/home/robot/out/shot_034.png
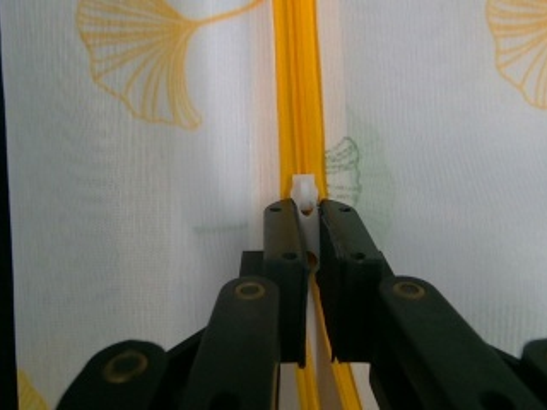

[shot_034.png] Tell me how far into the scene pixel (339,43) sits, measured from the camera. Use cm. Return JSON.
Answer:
{"estimate_cm": 11.6}
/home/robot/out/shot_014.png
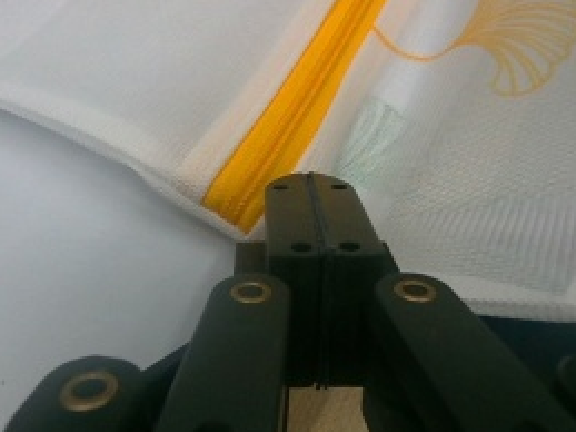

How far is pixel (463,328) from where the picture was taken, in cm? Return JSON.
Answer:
{"estimate_cm": 6.6}
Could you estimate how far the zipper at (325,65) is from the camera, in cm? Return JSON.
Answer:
{"estimate_cm": 12.9}
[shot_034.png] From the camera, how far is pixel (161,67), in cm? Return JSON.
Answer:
{"estimate_cm": 11.3}
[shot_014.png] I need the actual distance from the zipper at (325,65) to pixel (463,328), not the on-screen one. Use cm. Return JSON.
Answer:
{"estimate_cm": 8.5}
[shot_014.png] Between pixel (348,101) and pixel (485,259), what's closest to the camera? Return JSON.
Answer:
{"estimate": "pixel (485,259)"}
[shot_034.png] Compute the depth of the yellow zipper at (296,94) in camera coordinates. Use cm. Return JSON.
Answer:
{"estimate_cm": 11.4}
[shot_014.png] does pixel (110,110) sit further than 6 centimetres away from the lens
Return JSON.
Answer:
{"estimate": true}
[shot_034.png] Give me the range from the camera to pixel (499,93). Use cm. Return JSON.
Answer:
{"estimate_cm": 12.1}
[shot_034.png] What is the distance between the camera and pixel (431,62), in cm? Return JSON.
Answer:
{"estimate_cm": 12.0}
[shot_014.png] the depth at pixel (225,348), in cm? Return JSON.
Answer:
{"estimate_cm": 6.1}
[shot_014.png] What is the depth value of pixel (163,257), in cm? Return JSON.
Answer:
{"estimate_cm": 10.6}
